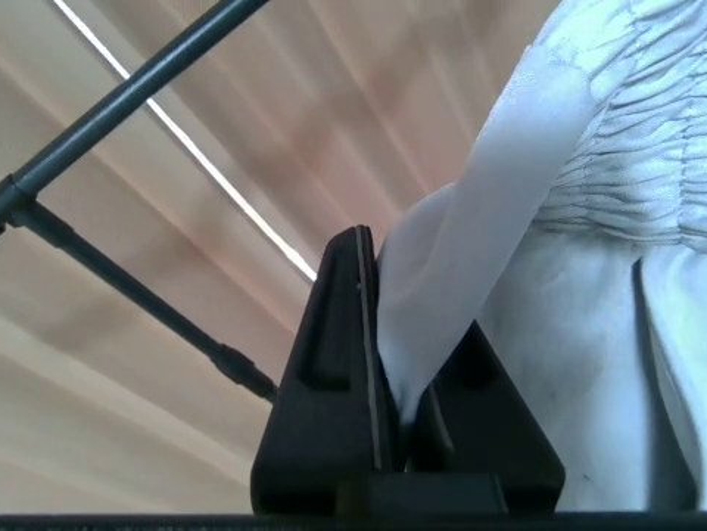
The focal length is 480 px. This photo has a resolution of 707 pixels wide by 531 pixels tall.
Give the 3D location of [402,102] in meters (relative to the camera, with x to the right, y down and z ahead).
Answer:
(0.074, -0.257, 0.753)

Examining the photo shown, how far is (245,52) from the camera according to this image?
24.51 inches

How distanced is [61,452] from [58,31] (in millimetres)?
716

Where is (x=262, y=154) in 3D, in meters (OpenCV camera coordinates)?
(-0.138, -0.166, 0.706)

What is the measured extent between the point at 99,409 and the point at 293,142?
1.894ft

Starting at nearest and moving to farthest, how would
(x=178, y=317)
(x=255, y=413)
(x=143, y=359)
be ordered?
(x=178, y=317) < (x=143, y=359) < (x=255, y=413)

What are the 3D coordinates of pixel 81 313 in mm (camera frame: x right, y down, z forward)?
(-421, 73, 721)

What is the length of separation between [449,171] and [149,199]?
1.667 ft

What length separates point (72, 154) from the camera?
0.376 meters

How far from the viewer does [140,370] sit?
81.8 centimetres

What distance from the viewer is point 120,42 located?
1.791 feet

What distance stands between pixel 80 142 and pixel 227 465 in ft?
2.875

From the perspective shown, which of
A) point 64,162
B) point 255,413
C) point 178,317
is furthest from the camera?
point 255,413

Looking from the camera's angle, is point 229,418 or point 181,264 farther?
point 229,418

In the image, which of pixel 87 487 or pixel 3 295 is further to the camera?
pixel 87 487

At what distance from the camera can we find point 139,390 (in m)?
0.833

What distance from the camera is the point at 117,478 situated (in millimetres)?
947

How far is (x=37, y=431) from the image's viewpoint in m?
0.802

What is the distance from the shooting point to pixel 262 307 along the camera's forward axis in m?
0.899

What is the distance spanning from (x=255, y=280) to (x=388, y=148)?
32.0cm

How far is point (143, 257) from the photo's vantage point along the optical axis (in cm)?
71.5

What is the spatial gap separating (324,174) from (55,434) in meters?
0.655

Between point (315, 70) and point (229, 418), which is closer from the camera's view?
point (315, 70)
